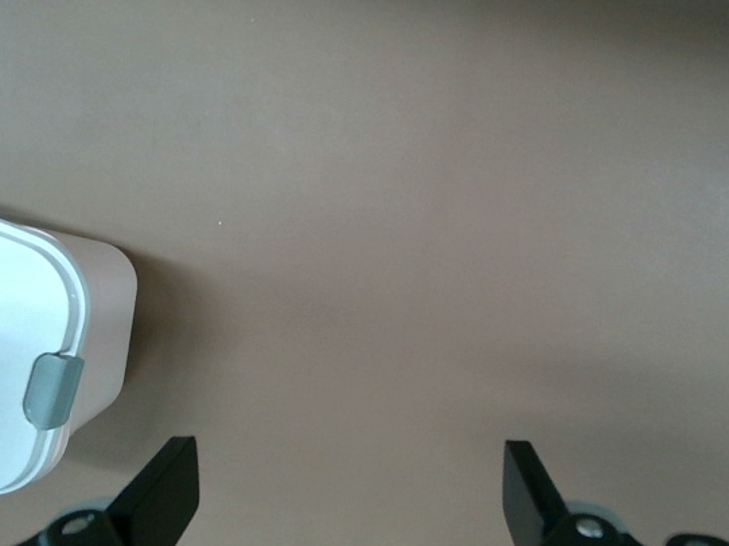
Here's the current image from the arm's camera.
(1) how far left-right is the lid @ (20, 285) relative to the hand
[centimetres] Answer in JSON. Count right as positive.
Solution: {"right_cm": -29.8}
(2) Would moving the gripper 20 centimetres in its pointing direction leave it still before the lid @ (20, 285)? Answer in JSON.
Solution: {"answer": true}
